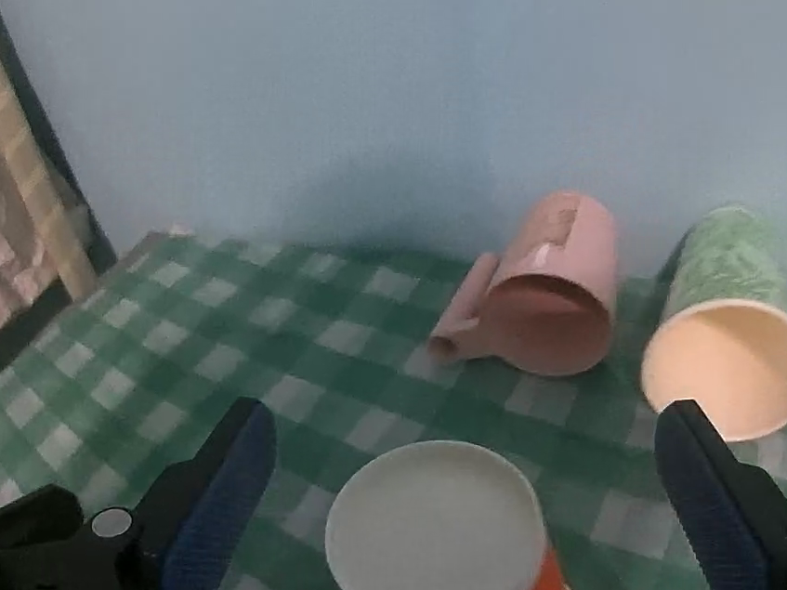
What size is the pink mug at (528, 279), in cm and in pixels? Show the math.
Real span ≈ 10.2 cm
Opposite edges: (516, 366), (540, 200)
Span in the image = √((540 - 516)² + (366 - 200)²) = 168 px
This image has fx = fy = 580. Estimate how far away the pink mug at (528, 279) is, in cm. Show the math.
Distance from the camera = focal length × real span / span in the image = 580 × 10.2 / 168 = 35.2 cm
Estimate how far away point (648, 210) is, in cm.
36.1
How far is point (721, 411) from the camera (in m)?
0.272
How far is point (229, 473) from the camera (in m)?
0.090
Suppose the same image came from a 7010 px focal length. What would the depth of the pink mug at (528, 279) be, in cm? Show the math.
Distance from the camera = focal length × real span / span in the image = 7010 × 10.2 / 168 = 425.6 cm
